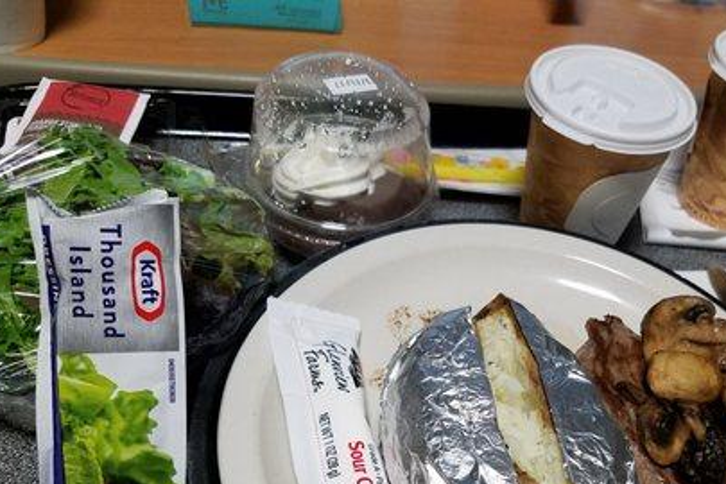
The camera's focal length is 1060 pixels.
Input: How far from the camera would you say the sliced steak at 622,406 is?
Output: 40.7 centimetres
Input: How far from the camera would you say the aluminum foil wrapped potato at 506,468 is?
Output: 35.4 centimetres
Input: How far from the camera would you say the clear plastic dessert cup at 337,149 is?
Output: 46.4 centimetres
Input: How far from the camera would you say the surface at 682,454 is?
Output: 39.0 centimetres
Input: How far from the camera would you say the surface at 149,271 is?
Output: 37.1 centimetres
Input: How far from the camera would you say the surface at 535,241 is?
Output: 47.3 centimetres
